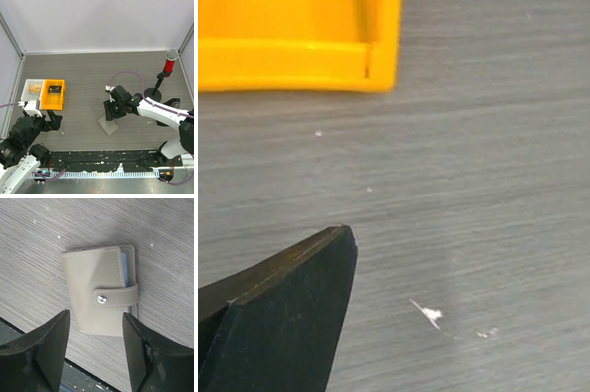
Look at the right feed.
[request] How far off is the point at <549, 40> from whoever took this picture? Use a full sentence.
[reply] The point at <549, 40> has a depth from the camera of 382 millimetres.
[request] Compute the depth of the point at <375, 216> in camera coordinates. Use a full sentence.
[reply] The scene depth at the point at <375, 216> is 346 millimetres.
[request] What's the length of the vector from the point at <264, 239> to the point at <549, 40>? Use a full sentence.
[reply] The vector from the point at <264, 239> to the point at <549, 40> has a length of 229 millimetres.
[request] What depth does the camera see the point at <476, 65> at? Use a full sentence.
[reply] The point at <476, 65> sits 373 millimetres from the camera.
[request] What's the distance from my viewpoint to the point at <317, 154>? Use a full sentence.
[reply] The distance between the lens and the point at <317, 154> is 351 millimetres.
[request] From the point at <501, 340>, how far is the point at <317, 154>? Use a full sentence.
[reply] The vector from the point at <501, 340> to the point at <317, 154> has a length of 157 millimetres.
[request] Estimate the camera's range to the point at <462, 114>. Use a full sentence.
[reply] Relative to the camera, the point at <462, 114> sits at a depth of 364 millimetres.
